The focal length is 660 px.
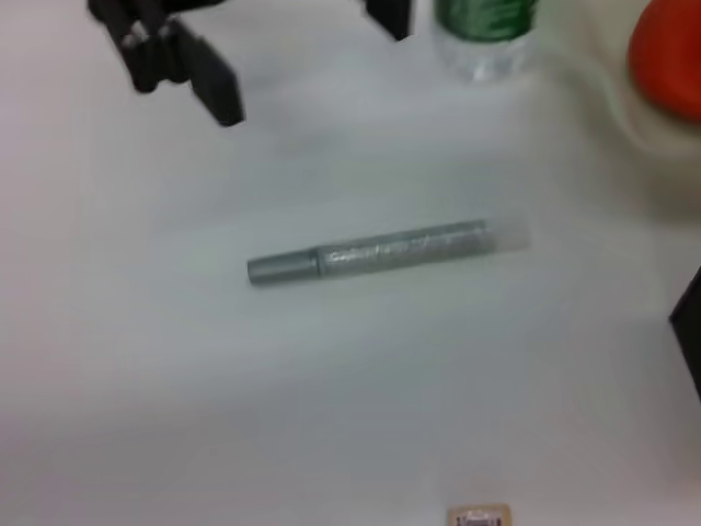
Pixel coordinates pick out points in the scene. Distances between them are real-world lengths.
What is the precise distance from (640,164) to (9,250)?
0.316 meters

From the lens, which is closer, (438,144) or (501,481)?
(501,481)

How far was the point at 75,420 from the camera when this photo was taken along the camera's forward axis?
28.4 cm

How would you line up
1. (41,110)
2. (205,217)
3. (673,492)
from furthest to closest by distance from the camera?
(41,110) > (205,217) > (673,492)

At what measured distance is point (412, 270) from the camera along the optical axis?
30.8cm

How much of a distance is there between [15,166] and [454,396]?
0.878 ft

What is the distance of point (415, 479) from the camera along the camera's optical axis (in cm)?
25.8

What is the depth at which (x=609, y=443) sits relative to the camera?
10.18 inches

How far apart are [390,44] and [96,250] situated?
7.98 inches

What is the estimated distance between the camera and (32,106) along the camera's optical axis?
39.1 centimetres

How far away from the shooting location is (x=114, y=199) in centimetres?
34.7

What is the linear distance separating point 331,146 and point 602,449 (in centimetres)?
19.8

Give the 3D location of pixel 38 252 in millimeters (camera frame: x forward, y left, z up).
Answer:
(333, 159, 6)

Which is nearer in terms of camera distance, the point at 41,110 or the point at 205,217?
the point at 205,217

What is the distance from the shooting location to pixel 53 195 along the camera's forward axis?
0.352 meters

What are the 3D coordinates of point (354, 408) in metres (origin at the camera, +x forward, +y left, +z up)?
(0.276, 0.001, -0.060)

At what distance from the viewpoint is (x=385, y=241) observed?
0.303 meters

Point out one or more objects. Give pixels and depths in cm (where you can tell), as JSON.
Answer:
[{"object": "art knife", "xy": [372, 252], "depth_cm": 30.2}, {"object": "eraser", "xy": [479, 515]}]
